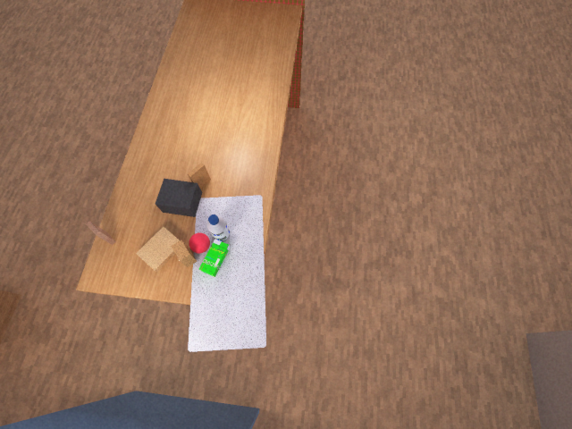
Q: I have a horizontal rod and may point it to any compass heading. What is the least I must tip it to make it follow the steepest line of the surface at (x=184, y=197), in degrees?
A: 0 deg
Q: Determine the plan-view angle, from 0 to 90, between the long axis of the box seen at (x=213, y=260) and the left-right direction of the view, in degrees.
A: 67 deg
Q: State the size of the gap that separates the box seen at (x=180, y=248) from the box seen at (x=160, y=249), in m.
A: 0.010 metres
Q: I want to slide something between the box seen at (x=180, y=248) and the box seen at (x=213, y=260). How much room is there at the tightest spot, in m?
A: 0.027 metres
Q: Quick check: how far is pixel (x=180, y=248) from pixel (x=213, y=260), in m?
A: 0.108 metres
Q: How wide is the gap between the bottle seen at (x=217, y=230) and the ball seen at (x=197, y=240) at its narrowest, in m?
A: 0.014 metres
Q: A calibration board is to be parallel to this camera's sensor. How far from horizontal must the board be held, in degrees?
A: 23 deg
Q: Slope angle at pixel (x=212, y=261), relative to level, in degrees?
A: 0 deg
